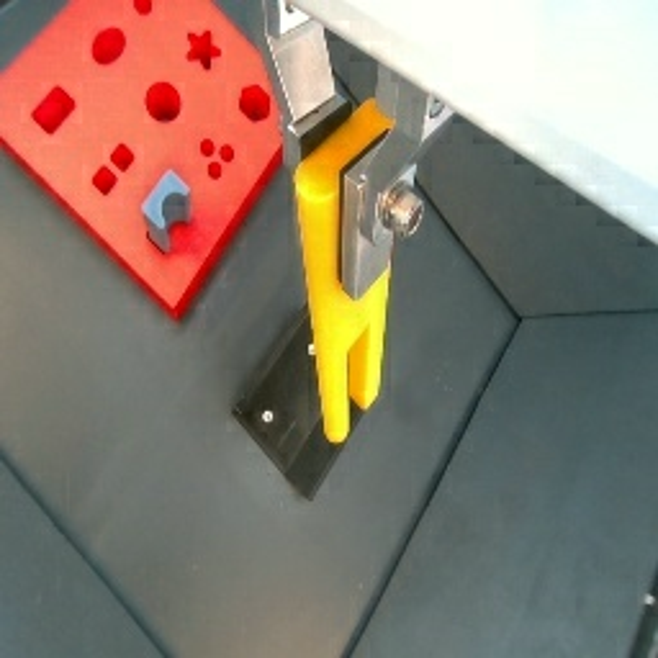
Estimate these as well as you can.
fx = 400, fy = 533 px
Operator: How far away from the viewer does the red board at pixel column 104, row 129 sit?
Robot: approx. 39 cm
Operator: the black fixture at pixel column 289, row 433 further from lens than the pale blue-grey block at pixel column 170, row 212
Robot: yes
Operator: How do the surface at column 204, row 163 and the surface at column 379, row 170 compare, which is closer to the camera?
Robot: the surface at column 379, row 170
